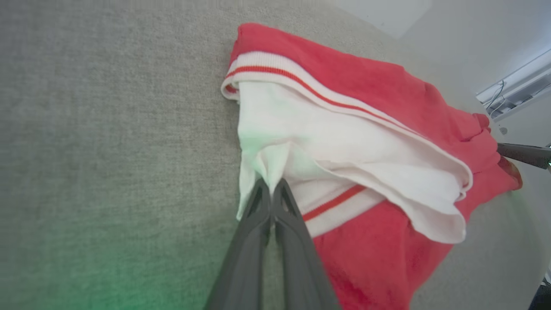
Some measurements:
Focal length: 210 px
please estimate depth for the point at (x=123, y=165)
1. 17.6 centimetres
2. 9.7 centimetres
2. 9.7 centimetres

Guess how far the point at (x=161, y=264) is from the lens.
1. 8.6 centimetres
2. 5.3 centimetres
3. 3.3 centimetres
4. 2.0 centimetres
1. 8.6 centimetres

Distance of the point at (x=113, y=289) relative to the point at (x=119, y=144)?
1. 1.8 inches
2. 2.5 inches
2. 2.5 inches

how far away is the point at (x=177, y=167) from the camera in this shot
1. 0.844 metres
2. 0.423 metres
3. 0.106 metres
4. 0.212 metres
3. 0.106 metres

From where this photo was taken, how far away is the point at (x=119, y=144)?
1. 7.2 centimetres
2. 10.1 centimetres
2. 10.1 centimetres

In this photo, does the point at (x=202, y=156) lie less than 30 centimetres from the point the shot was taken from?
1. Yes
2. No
1. Yes

